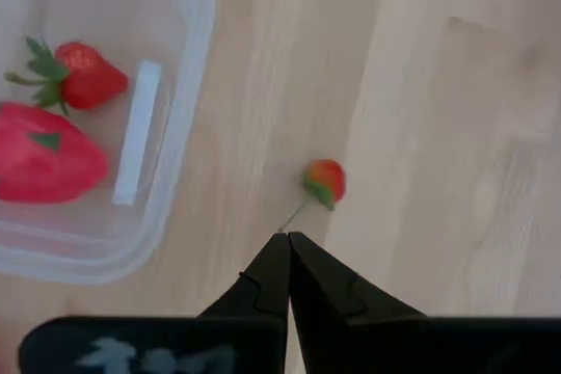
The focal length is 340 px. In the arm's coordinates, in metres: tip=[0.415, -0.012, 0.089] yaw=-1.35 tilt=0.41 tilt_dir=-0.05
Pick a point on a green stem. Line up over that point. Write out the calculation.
Green stem: pixel (309, 197)
Going straight down, the gripper lands at: (253, 225)
Gap right in the picture ≈ 0.035 m
Gap up in the picture ≈ 0.017 m
Picture right, in the arm's axes = (cos(yaw), sin(yaw)) = (cos(-1.35), sin(-1.35)) = (0.219, -0.976)
Picture up, in the arm's axes = (-sin(yaw), cos(yaw)) = (0.976, 0.219)
Move = gap right · picture right + gap up · picture up = 0.035 · (0.219, -0.976) + 0.017 · (0.976, 0.219) = (0.024, -0.030) m
Target = tip + move = (0.415, -0.012) + (0.024, -0.030) = (0.439, -0.042) m
Length of the move = √(0.024² + (-0.030)²) = 0.038 m
Lined up to begin with (within 0.02 m)? 0.038 ≥ 0.02, so no
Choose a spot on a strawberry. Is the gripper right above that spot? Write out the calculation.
Strawberry: pixel (82, 81)
Going straight down, the gripper lands at: (253, 225)
Gap right in the picture ≈ -0.087 m
Gap up in the picture ≈ 0.072 m
Picture right, in the arm's axes = (cos(yaw), sin(yaw)) = (cos(-1.35), sin(-1.35)) = (0.219, -0.976)
Picture up, in the arm's axes = (-sin(yaw), cos(yaw)) = (0.976, 0.219)
Move = gap right · picture right + gap up · picture up = -0.087 · (0.219, -0.976) + 0.072 · (0.976, 0.219) = (0.051, 0.101) m
Target = tip + move = (0.415, -0.012) + (0.051, 0.101) = (0.466, 0.089) m
Length of the move = √(0.051² + 0.101²) = 0.113 m
Lined up (within 0.02 m)? 0.113 ≥ 0.02, so no
